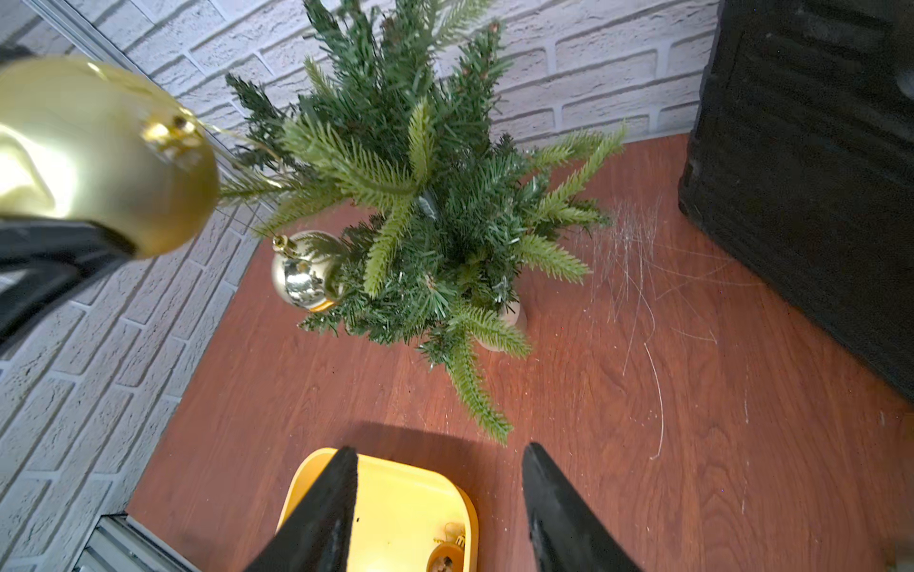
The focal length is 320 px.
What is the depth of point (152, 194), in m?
0.101
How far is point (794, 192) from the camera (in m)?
0.254
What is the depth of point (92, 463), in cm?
60.0
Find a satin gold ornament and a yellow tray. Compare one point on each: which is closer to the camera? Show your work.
Satin gold ornament: at (106, 153), depth ≈ 9.1 cm
Yellow tray: at (407, 501), depth ≈ 40.5 cm
Comparison: 9.1 < 40.5
Closer to the camera: satin gold ornament
